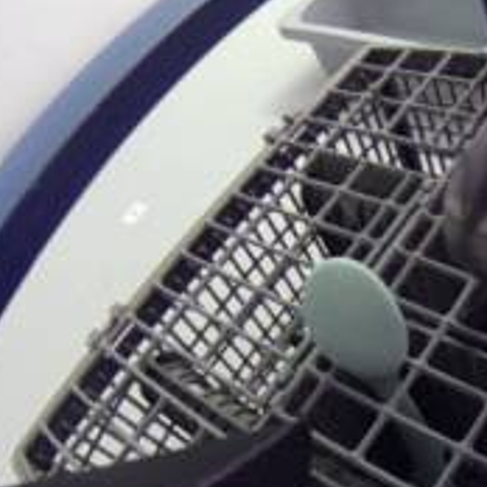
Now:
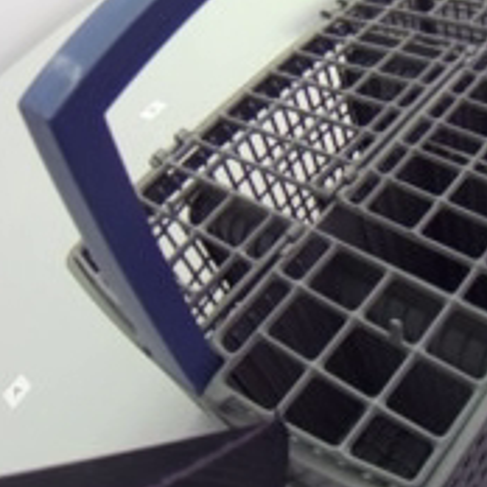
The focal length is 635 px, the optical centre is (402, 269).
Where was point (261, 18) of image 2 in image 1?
[241, 99]
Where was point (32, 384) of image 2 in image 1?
out of view
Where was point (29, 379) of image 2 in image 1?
out of view
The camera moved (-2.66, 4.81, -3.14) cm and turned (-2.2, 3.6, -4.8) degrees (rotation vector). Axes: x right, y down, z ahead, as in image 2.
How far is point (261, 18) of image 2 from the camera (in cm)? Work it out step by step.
In image 1: (241, 99)
Lens distortion: too large to triangulate
Depth ≈ 50.0 cm
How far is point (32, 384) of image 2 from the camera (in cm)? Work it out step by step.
In image 1: out of view, so can't triangulate
Depth ≈ 31.2 cm
